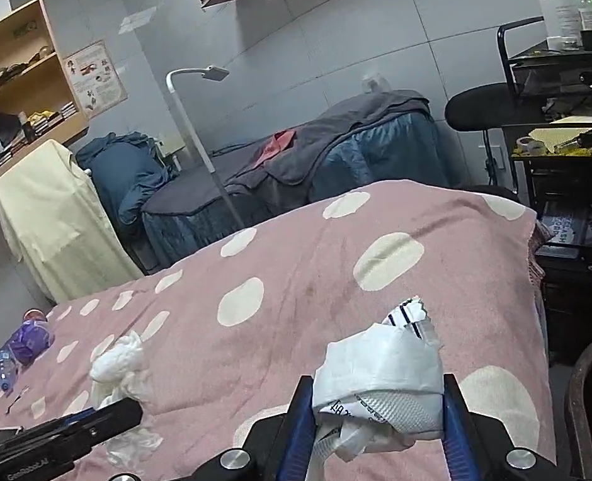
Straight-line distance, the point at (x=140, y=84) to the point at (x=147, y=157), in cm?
72 cm.
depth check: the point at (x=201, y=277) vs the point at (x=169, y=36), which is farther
The point at (x=169, y=36).
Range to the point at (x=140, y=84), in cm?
281 cm.
